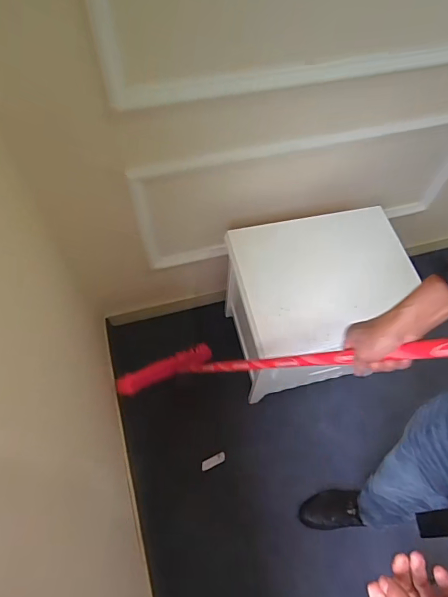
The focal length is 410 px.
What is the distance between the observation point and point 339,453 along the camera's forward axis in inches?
51.37

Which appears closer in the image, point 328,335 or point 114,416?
point 328,335

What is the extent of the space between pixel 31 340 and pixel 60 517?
462mm

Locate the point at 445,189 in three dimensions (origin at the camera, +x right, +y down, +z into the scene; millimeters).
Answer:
(756, -370, 1387)

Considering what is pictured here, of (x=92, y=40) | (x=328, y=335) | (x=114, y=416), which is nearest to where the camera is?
(x=92, y=40)

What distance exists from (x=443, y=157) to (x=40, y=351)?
1.317 meters

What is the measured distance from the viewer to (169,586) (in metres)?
1.112

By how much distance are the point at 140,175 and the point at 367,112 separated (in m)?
0.563

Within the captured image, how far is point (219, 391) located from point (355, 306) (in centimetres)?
55.6

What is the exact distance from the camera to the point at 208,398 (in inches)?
53.21

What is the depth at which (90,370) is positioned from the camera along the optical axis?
1.239 meters

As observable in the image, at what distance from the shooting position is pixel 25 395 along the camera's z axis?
44.14 inches

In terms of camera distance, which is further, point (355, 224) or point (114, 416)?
point (114, 416)

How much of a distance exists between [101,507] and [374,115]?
1.240 meters

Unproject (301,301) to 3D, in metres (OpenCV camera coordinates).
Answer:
(0.199, 0.007, 1.046)

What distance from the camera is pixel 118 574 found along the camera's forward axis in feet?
3.500

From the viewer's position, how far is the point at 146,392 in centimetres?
130.5

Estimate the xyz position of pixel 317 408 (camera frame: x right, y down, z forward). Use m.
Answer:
(0.309, 0.364, 1.347)

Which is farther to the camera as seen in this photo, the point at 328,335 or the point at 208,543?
the point at 208,543

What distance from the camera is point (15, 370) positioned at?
1.118 meters

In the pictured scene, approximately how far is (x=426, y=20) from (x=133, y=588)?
1.471 metres

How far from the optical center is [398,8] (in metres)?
0.752

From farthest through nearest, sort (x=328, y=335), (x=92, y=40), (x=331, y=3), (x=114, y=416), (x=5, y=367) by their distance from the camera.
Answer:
(x=114, y=416) → (x=5, y=367) → (x=328, y=335) → (x=92, y=40) → (x=331, y=3)
